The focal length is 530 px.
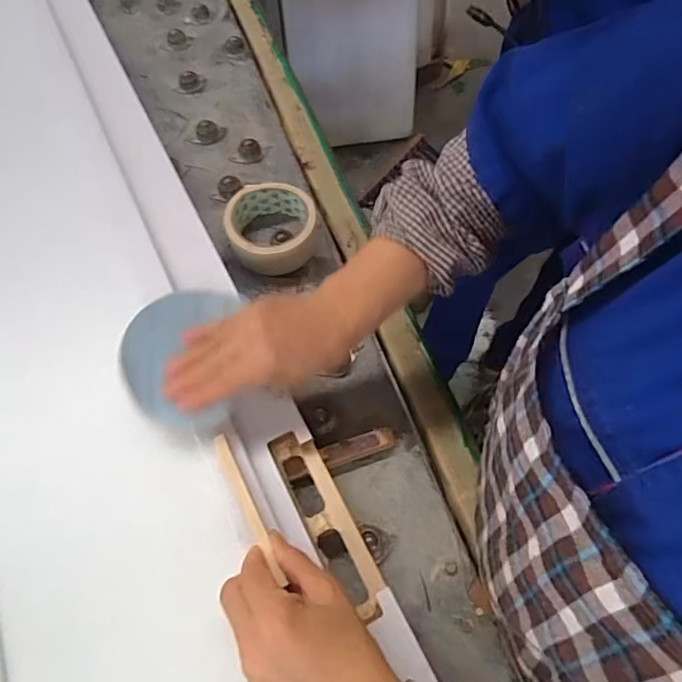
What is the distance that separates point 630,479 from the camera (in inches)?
8.52

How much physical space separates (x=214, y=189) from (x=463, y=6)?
1.523 metres

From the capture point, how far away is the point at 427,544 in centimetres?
43.4

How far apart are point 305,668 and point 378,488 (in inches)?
6.95

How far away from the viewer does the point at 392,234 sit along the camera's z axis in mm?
383

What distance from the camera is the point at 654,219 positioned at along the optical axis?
0.231 meters

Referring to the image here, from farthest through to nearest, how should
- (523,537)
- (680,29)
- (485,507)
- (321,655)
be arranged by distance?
(485,507) > (321,655) > (523,537) > (680,29)

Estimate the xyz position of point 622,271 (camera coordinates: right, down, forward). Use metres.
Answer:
(0.124, -0.032, 0.241)

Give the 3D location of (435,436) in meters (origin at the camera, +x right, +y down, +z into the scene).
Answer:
(0.082, 0.084, 0.478)

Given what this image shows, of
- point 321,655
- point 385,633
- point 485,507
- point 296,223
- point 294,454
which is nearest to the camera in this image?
point 321,655

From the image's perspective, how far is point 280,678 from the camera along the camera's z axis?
0.292m

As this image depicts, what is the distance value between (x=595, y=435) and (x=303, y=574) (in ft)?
0.652

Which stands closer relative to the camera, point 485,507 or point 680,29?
point 680,29

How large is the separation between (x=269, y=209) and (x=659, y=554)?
1.534ft

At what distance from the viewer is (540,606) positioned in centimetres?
25.1

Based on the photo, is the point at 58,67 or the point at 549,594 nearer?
the point at 549,594

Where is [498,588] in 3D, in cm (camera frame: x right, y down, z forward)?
(8.2, 13.0, 29.2)

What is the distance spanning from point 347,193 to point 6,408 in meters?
0.401

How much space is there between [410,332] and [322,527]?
0.213 meters

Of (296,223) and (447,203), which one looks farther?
(296,223)

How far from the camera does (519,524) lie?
266mm

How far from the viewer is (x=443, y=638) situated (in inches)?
15.99

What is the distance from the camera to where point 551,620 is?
0.245 meters
